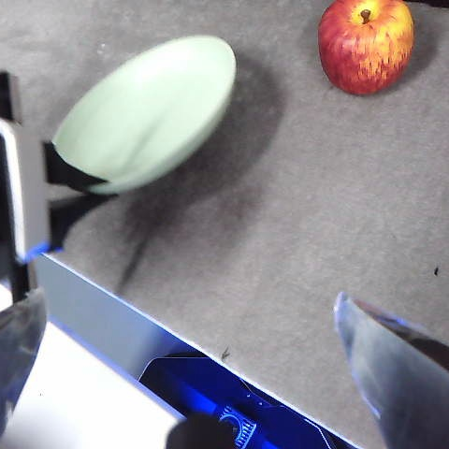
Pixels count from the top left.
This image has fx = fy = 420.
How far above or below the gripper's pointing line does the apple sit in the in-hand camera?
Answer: up 8.8 cm
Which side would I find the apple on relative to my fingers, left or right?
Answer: right
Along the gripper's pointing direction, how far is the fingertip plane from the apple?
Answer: 22.0 cm
